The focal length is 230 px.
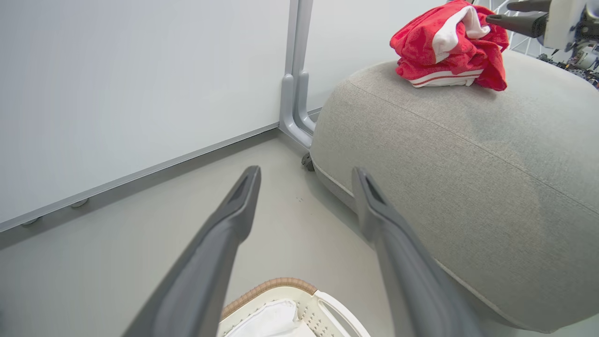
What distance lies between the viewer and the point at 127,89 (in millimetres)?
429

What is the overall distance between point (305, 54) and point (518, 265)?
26.90 inches

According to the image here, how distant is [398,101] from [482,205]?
8.35 inches

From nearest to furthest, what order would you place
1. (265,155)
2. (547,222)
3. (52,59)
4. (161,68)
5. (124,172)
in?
1. (547,222)
2. (52,59)
3. (161,68)
4. (124,172)
5. (265,155)

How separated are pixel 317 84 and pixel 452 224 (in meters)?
0.612

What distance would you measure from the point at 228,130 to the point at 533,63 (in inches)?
38.94

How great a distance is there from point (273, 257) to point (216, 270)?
47.2 centimetres

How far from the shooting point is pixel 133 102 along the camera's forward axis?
0.449m

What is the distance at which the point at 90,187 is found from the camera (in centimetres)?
47.7

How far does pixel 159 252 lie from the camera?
471 millimetres

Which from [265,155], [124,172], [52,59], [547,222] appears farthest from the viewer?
[265,155]

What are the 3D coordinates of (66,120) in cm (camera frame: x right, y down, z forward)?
(-41.6, -7.2, 38.7)

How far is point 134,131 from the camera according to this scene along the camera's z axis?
48.0 cm

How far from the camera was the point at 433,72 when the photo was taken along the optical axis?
402mm

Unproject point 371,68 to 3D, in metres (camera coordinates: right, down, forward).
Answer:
(0.158, -0.204, 0.503)

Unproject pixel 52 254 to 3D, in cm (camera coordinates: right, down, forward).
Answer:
(-50.1, 19.0, 43.0)

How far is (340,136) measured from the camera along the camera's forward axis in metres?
0.482

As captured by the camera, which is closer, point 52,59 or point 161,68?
point 52,59

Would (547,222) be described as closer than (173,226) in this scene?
Yes

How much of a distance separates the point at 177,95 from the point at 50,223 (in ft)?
1.318

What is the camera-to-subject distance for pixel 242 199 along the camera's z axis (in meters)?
0.085

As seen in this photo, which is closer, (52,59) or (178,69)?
(52,59)

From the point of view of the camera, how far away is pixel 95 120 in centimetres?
41.8
